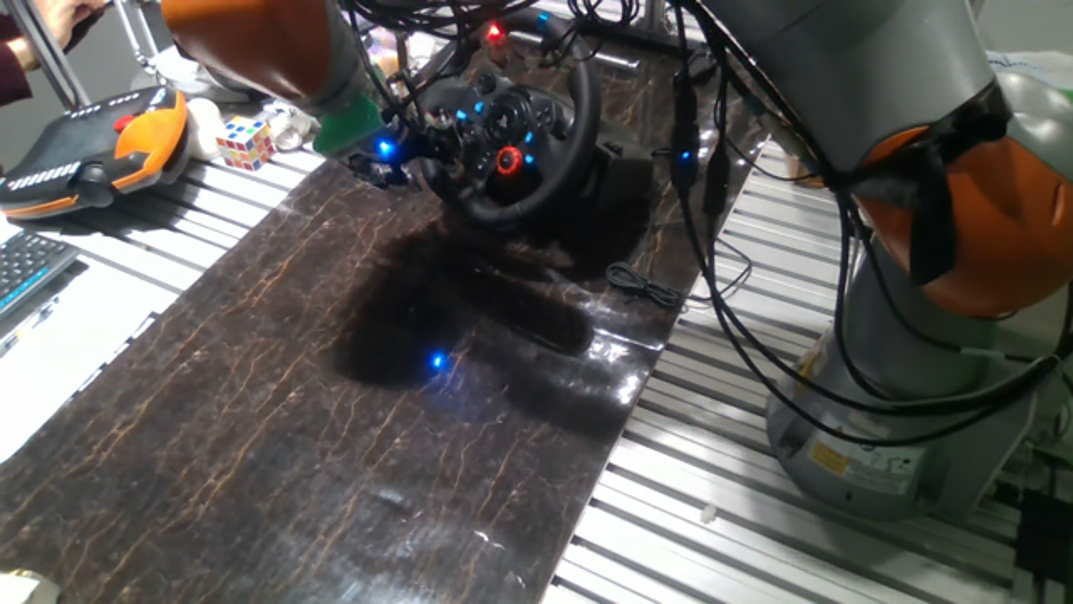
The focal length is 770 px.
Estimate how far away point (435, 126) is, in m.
0.92
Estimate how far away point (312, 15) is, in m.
0.67
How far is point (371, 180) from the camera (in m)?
0.96
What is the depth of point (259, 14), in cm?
62.5
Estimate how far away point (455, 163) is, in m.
0.99
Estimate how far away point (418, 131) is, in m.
0.91
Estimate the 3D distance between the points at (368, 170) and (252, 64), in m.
0.29
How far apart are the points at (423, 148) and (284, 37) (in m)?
0.29
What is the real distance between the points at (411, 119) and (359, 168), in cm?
10.0
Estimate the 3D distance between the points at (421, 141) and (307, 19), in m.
0.27
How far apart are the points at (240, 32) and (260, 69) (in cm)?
4.7
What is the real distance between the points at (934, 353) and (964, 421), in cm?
6.5
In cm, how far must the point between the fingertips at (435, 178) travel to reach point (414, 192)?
3.2
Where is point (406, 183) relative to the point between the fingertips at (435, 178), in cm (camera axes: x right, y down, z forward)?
-3.3, 1.1, -2.7
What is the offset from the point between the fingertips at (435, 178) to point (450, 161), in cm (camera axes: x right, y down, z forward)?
2.4, -1.6, -3.6
